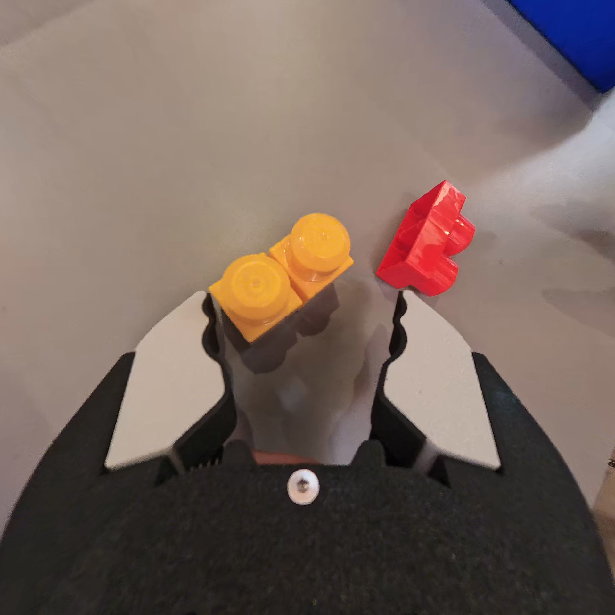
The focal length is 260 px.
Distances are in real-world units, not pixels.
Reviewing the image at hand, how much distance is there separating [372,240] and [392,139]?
8.7cm

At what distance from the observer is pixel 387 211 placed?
185mm

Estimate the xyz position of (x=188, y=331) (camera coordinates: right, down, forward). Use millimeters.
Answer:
(-43, 9, 93)

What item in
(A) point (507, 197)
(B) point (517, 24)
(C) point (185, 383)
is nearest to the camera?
(C) point (185, 383)

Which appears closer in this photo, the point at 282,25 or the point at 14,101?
the point at 14,101

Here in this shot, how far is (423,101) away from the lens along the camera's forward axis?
21.0cm

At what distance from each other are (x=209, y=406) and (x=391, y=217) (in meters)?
0.171

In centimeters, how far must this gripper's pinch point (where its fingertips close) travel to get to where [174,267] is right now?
7.8

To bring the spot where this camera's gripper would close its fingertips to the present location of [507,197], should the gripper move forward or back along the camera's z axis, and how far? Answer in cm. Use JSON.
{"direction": "forward", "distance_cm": 6.5}

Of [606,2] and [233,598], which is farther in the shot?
[606,2]

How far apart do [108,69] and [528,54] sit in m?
0.359

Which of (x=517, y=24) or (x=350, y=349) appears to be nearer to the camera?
(x=350, y=349)

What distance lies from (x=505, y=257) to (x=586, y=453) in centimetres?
14.7

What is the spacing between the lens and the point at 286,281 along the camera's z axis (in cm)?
10.0

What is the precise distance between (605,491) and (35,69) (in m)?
0.525

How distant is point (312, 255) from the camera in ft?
0.346

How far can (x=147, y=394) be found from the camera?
0.072m

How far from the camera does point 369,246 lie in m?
0.177

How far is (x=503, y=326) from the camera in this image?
0.609ft

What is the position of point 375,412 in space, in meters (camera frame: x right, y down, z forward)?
(0.020, 0.031, 0.075)

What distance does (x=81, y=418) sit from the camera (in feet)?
0.213

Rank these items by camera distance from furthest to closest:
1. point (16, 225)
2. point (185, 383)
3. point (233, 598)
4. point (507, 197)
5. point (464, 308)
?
1. point (507, 197)
2. point (464, 308)
3. point (16, 225)
4. point (185, 383)
5. point (233, 598)

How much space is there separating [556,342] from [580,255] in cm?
8.2

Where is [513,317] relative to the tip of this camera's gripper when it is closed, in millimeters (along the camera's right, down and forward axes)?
(152, 17, 45)

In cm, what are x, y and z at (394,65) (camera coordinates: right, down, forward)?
(7.2, -19.9, 21.2)

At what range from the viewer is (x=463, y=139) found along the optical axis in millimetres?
211

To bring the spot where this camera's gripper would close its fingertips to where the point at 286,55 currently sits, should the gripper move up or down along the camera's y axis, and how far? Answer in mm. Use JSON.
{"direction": "up", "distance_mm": 179}
